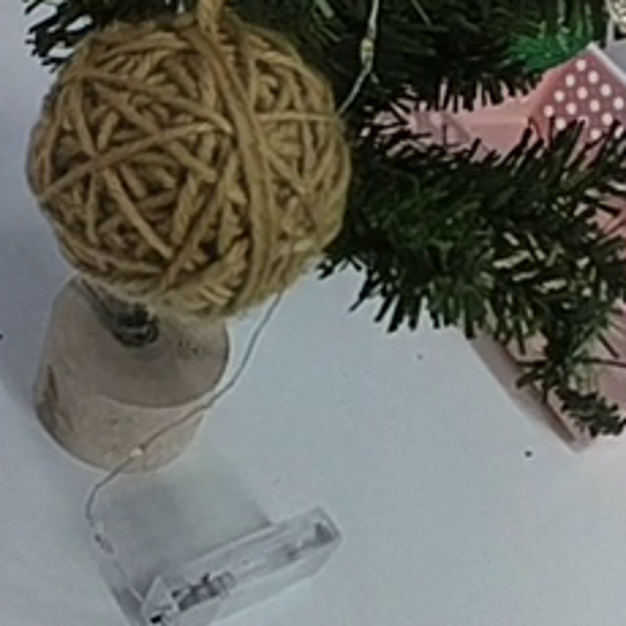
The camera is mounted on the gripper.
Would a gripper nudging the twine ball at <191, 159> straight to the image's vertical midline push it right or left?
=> Right.
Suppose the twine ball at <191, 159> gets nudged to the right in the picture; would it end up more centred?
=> Yes.
